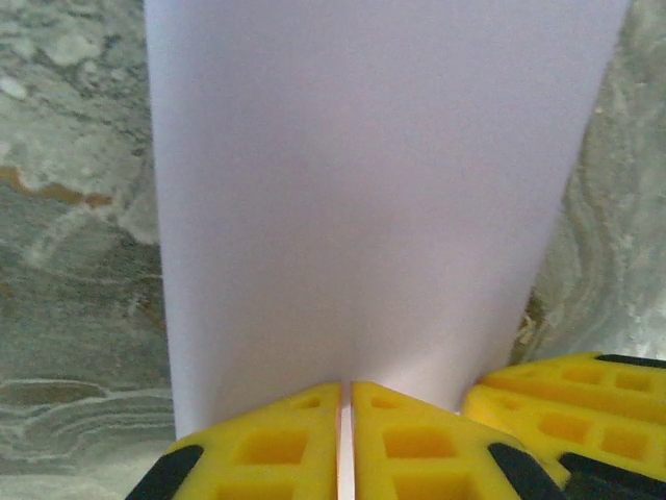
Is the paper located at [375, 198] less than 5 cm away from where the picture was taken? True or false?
false

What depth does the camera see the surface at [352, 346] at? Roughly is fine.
9 cm

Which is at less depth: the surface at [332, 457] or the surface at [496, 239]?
the surface at [332, 457]

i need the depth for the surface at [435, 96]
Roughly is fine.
7 cm

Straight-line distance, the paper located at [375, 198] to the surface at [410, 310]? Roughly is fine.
3 cm

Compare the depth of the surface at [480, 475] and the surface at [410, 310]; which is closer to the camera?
the surface at [480, 475]

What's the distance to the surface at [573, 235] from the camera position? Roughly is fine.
11 cm

